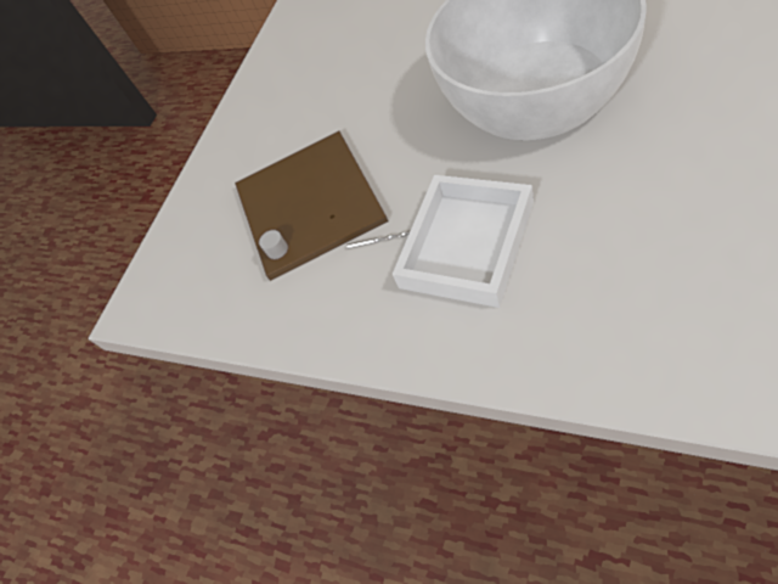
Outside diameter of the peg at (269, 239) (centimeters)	2.2
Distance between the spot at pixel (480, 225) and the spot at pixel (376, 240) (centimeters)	10.4
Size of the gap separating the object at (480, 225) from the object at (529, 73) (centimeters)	5.8
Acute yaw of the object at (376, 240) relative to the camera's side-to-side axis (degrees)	4
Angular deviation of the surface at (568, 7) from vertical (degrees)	22
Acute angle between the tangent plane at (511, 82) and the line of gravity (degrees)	90
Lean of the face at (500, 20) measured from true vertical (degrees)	22
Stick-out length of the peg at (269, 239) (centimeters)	1.8
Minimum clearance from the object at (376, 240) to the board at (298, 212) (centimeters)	0.5
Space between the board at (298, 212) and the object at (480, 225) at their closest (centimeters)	3.9
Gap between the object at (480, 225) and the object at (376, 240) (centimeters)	1.1
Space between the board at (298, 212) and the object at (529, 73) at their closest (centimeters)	11.6
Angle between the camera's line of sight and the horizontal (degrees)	55
